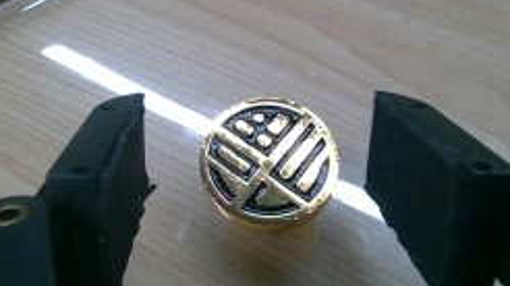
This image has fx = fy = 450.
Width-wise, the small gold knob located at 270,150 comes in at 3 cm.
